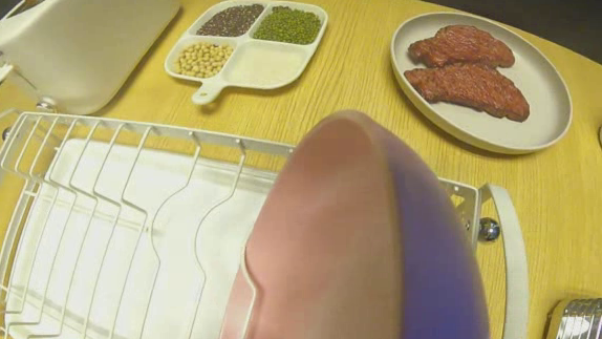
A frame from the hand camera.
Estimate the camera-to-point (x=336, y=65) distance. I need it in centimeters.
Roughly 34 centimetres.

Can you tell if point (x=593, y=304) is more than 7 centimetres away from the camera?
yes

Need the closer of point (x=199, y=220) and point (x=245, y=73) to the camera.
Closer: point (x=199, y=220)

